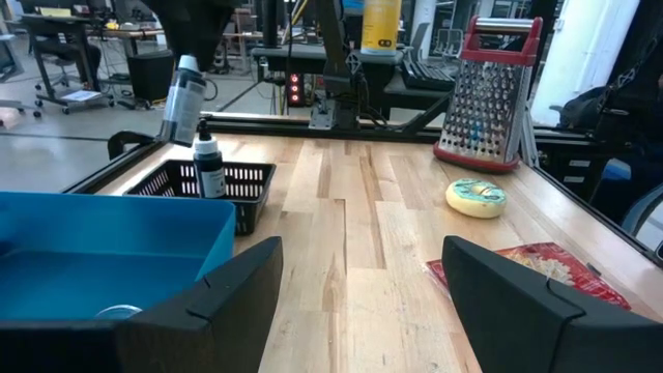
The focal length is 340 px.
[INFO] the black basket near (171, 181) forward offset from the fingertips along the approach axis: 33.9 cm
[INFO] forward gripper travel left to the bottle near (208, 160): 30.1 cm
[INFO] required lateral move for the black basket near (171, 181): Left
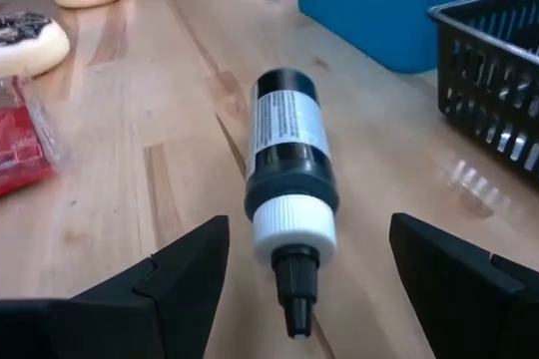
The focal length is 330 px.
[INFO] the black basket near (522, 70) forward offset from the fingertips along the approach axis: 2.9 cm
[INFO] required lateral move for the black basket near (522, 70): Right
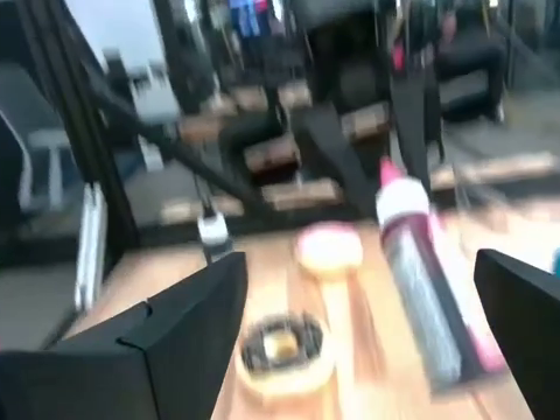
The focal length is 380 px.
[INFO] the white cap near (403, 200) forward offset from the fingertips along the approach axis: 7.9 cm
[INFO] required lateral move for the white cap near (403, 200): Right
